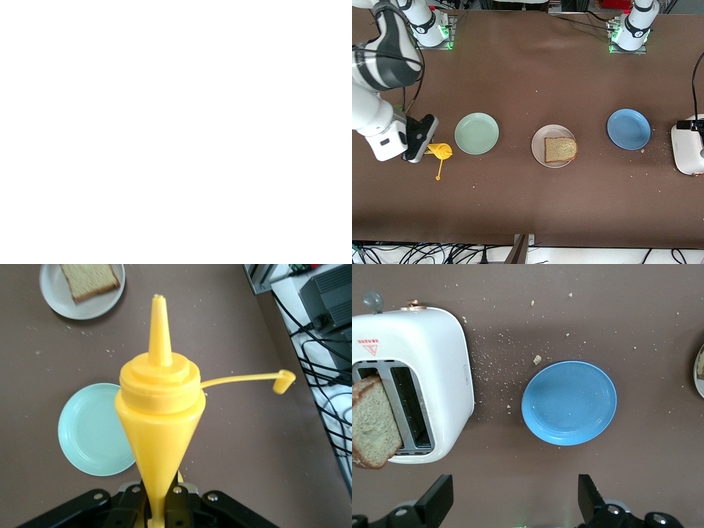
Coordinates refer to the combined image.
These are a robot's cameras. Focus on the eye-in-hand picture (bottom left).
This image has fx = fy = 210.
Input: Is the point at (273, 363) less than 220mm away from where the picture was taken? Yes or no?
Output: no
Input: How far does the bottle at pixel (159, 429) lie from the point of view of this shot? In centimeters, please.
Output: It's roughly 9.6cm from the lens.
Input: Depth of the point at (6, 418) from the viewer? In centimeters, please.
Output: 49.4cm or so.
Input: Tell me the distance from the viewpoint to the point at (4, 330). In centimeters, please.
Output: I'd estimate 51.3cm.
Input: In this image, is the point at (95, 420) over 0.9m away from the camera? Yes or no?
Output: no
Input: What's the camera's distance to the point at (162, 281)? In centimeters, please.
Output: I'd say 50.5cm.
